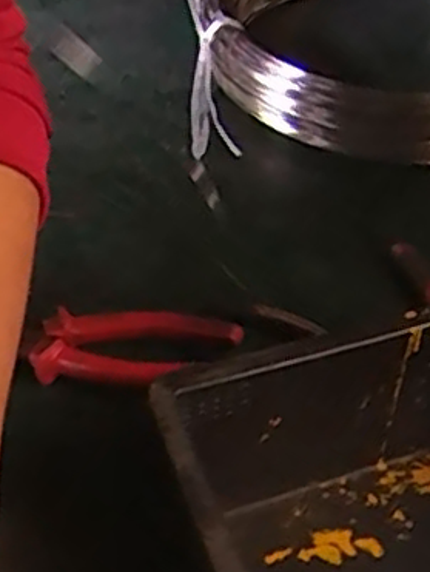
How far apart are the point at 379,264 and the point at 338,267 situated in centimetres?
3.1

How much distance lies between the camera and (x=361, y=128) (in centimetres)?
73.2

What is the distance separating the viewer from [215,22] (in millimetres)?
799

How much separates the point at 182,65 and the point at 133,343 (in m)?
0.356

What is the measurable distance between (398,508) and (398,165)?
332 millimetres

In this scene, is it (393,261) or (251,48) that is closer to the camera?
(393,261)

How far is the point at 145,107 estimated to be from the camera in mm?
815

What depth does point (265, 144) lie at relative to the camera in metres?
0.769

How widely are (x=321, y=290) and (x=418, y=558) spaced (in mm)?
209

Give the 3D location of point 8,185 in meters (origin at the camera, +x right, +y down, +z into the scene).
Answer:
(-0.064, -0.031, 0.272)

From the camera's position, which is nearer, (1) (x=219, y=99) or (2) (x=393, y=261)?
(2) (x=393, y=261)

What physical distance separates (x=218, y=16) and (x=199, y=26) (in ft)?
0.079

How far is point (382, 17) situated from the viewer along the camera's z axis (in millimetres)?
1037

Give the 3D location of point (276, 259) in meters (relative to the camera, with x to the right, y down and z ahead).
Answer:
(0.046, -0.020, 0.654)

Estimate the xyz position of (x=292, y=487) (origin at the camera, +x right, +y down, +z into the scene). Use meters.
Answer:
(0.044, 0.115, 0.504)

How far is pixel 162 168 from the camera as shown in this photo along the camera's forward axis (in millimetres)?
692

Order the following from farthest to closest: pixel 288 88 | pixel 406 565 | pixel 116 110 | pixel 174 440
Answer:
1. pixel 116 110
2. pixel 288 88
3. pixel 406 565
4. pixel 174 440

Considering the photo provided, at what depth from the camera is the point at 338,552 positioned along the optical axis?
1.564ft

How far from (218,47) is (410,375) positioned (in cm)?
42.3

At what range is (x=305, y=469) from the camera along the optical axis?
503 mm

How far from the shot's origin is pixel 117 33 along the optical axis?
915mm

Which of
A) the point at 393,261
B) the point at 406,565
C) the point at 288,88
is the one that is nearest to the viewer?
the point at 406,565

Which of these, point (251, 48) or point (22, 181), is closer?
point (22, 181)
